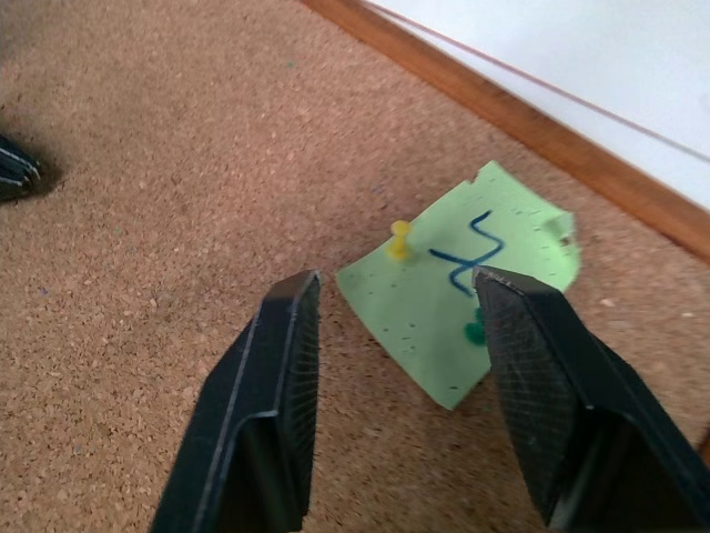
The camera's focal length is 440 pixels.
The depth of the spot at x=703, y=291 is 13.4 centimetres.
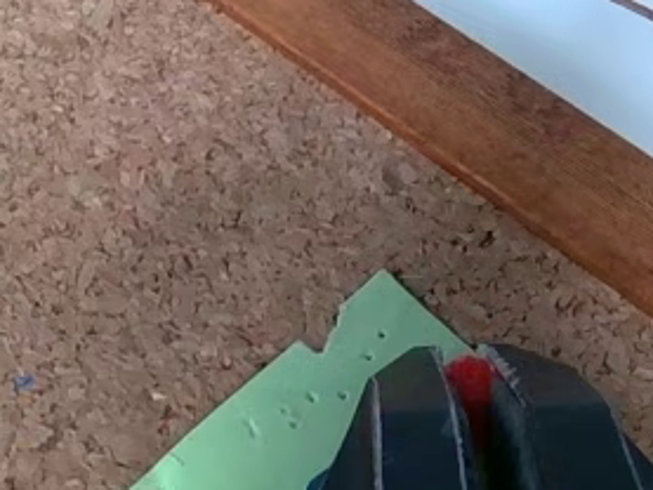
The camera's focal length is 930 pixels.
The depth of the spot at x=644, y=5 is 14.8 centimetres.
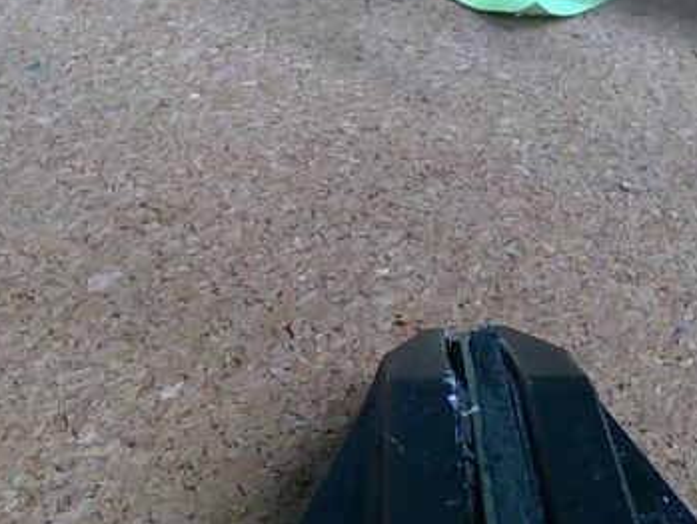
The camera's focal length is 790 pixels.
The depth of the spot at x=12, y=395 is 10.6 centimetres.
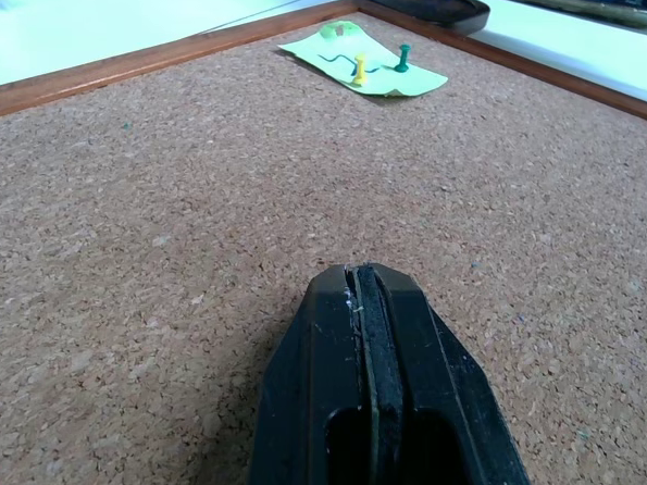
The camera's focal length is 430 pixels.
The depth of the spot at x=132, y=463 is 7.9 centimetres.
